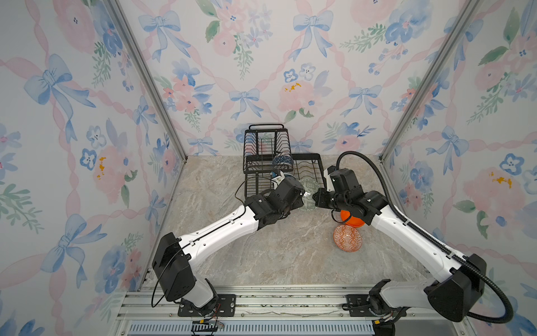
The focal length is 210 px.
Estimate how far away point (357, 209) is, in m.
0.539
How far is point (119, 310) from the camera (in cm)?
75.1
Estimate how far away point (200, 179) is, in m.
1.126
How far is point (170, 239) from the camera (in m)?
0.441
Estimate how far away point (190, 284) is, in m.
0.457
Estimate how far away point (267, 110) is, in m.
1.033
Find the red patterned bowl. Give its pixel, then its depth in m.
(347, 238), 0.904 m
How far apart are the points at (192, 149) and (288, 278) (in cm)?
87.1
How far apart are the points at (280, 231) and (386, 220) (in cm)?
51.6
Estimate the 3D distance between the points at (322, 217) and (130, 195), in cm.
80.1
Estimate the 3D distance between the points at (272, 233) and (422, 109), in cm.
88.0
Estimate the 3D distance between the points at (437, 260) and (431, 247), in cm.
2.7
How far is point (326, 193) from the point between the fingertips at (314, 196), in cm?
10.3
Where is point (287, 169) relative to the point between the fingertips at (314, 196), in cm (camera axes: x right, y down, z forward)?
-9.9, -10.7, 4.7
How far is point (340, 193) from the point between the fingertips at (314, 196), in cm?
19.5
